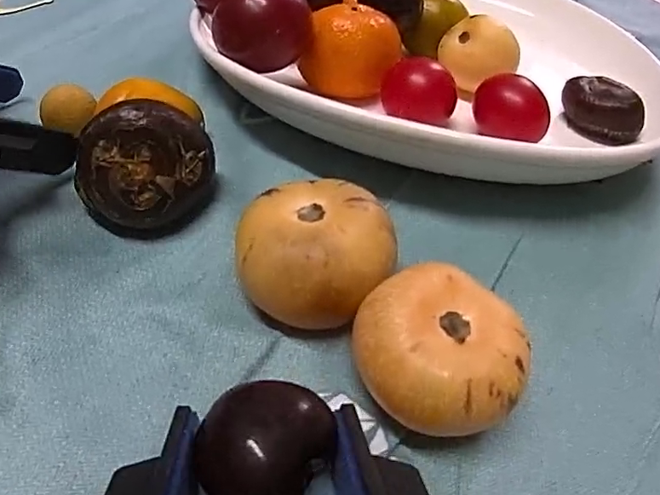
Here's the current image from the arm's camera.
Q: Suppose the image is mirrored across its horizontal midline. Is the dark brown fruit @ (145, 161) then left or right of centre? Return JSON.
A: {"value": "left"}
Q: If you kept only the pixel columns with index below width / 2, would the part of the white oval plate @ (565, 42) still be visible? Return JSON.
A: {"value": "no"}
